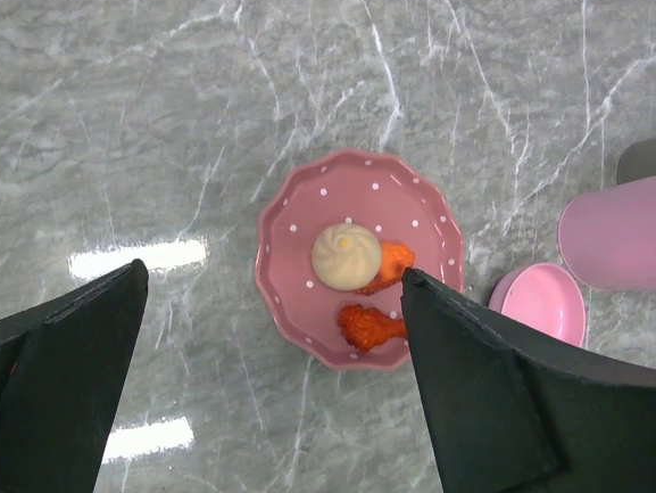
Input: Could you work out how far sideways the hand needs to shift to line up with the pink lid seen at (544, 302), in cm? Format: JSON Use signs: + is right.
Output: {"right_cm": 25.8}
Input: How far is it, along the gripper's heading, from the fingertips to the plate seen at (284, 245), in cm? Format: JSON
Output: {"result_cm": 15.5}
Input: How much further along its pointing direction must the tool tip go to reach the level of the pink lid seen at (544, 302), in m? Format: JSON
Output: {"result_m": 0.142}
